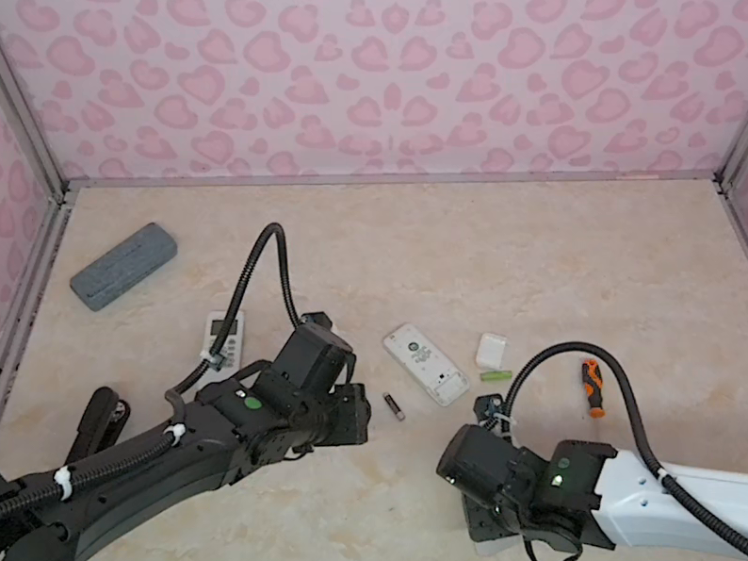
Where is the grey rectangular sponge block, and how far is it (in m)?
(123, 266), 1.074 m
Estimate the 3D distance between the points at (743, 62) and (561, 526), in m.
0.848
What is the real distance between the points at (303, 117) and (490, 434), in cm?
66.8
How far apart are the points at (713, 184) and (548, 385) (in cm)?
54.3
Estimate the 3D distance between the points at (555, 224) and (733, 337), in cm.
31.2
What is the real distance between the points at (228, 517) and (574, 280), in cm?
61.7
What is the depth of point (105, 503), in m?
0.478
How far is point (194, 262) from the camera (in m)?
1.118
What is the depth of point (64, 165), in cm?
124.1
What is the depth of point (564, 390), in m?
0.981
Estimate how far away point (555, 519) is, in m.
0.590
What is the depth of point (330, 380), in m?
0.684
